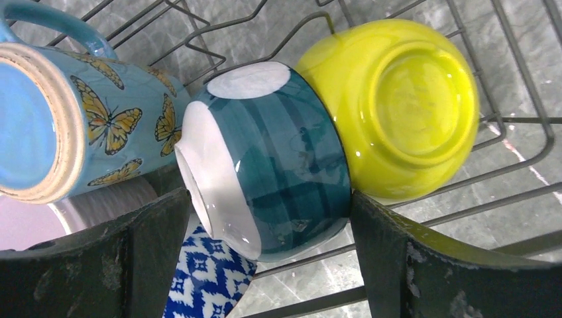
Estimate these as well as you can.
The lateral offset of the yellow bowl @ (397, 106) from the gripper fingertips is 6.1 centimeters to the right.
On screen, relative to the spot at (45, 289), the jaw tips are higher.
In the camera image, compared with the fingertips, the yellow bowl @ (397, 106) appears higher.
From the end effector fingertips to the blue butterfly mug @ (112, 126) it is 9.4 centimeters.
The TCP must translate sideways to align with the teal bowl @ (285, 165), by 0.8 centimeters to the right.
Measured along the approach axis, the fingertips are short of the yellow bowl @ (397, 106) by 2.4 centimeters.
